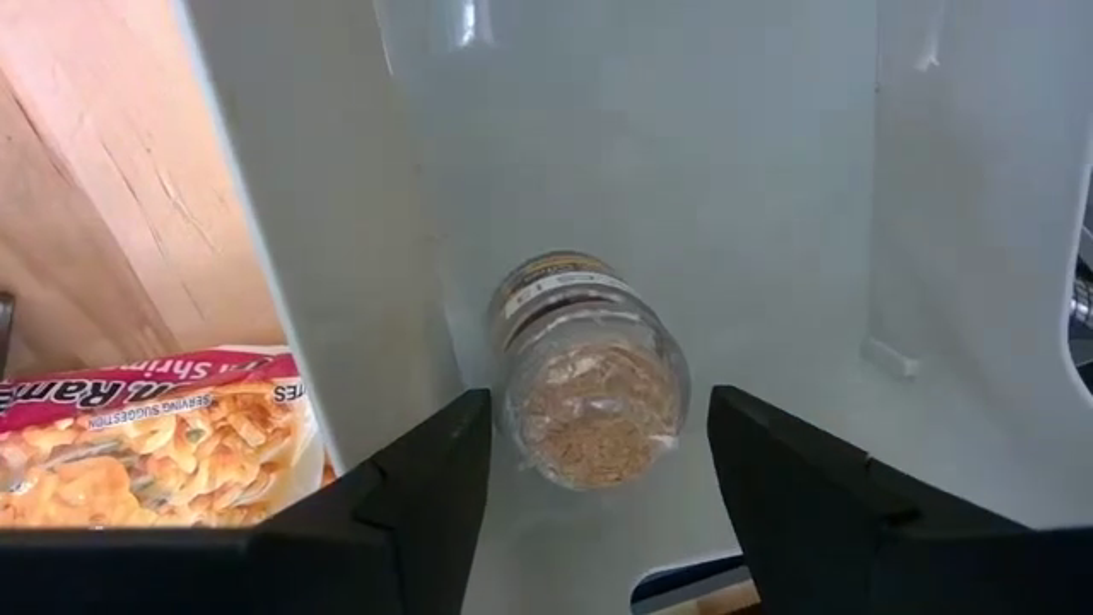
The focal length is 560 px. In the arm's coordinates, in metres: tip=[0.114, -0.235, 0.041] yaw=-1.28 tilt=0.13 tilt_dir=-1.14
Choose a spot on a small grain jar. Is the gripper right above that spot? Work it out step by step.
Small grain jar: pixel (590, 366)
Spot straight below the gripper: (602, 409)
Error right in the picture ≈ -0.006 m
Error up in the picture ≈ 0.016 m
Picture right, in the arm's axes = (cos(yaw), sin(yaw)) = (cos(-1.28), sin(-1.28)) = (0.287, -0.958)
Picture up, in the arm's axes = (-sin(yaw), cos(yaw)) = (0.958, 0.287)
Move = error right * picture right + error up * picture up = -0.006 * (0.287, -0.958) + 0.016 * (0.958, 0.287) = (0.014, 0.010) m
Goal = tip + move = (0.114, -0.235) + (0.014, 0.010) = (0.128, -0.225) m
Distance to move = sqrt(0.014^2 + 0.010^2) = 0.017 m
Lined up (within 0.02 m)? 0.017 < 0.02, so yes
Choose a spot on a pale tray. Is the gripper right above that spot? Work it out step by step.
Pale tray: pixel (769, 205)
Spot straight below the gripper: (602, 409)
Error right in the picture ≈ 0.056 m
Error up in the picture ≈ 0.032 m
Picture right, in the arm's axes = (cos(yaw), sin(yaw)) = (cos(-1.28), sin(-1.28)) = (0.287, -0.958)
Picture up, in the arm's axes = (-sin(yaw), cos(yaw)) = (0.958, 0.287)
Move = error right * picture right + error up * picture up = 0.056 * (0.287, -0.958) + 0.032 * (0.958, 0.287) = (0.047, -0.044) m
Goal = tip + move = (0.114, -0.235) + (0.047, -0.044) = (0.161, -0.279) m
Distance to move = sqrt(0.047^2 + (-0.044)^2) = 0.064 m
Lined up (within 0.02 m)? 0.064 >= 0.02, so no
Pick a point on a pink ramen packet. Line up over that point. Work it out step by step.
Pink ramen packet: pixel (156, 446)
Spot straight below the gripper: (602, 409)
Error right in the picture ≈ -0.089 m
Error up in the picture ≈ -0.007 m
Picture right, in the arm's axes = (cos(yaw), sin(yaw)) = (cos(-1.28), sin(-1.28)) = (0.287, -0.958)
Picture up, in the arm's axes = (-sin(yaw), cos(yaw)) = (0.958, 0.287)
Move = error right * picture right + error up * picture up = -0.089 * (0.287, -0.958) + (-0.007) * (0.958, 0.287) = (-0.032, 0.083) m
Goal = tip + move = (0.114, -0.235) + (-0.032, 0.083) = (0.082, -0.152) m
Distance to move = sqrt((-0.032)^2 + 0.083^2) = 0.089 m
Lined up already (within 0.02 m)? 0.089 >= 0.02, so no
